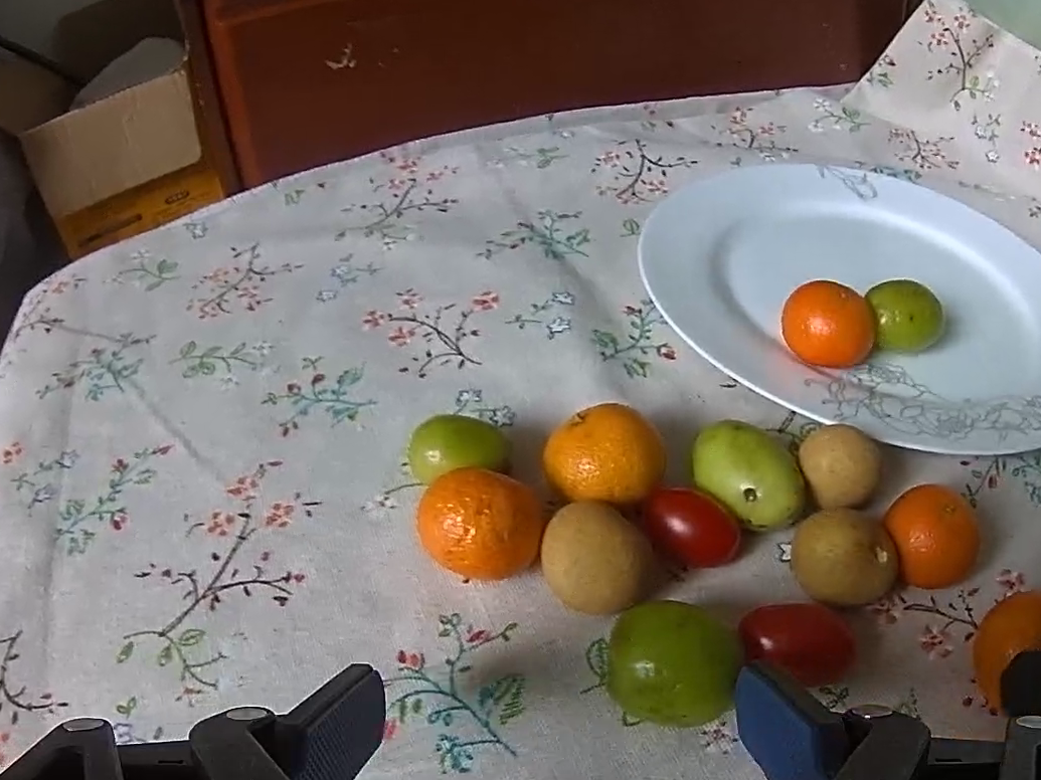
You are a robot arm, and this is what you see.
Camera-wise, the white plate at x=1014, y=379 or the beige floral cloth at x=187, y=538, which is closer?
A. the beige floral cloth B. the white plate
A
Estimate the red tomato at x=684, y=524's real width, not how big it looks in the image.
1.9 centimeters
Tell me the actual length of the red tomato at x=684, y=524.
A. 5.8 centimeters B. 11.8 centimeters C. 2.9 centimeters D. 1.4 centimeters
C
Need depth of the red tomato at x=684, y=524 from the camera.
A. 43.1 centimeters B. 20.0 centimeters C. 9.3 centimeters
B
